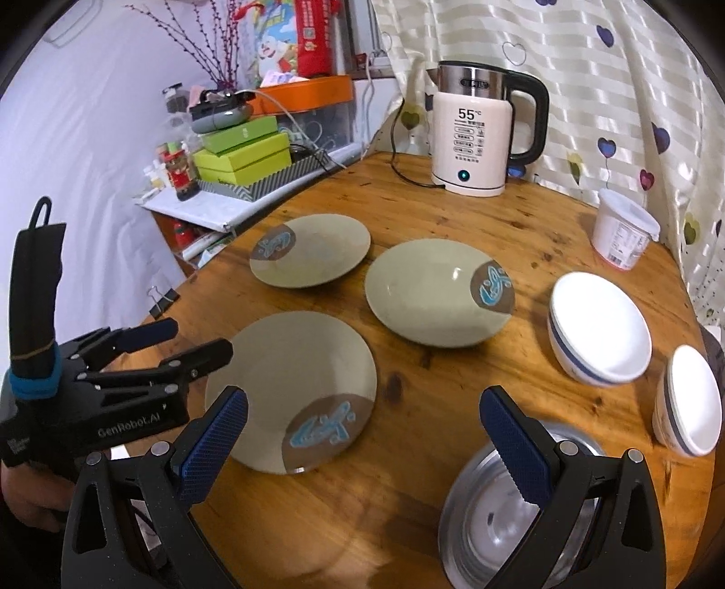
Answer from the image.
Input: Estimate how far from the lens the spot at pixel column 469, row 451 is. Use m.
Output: 0.17
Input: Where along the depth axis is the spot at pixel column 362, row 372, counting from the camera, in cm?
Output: 22
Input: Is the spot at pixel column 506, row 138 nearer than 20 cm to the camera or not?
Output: no
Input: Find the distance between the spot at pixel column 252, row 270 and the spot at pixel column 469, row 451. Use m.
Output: 0.29
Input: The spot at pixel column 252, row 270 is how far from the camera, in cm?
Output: 31
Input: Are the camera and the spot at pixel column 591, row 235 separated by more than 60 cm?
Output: no
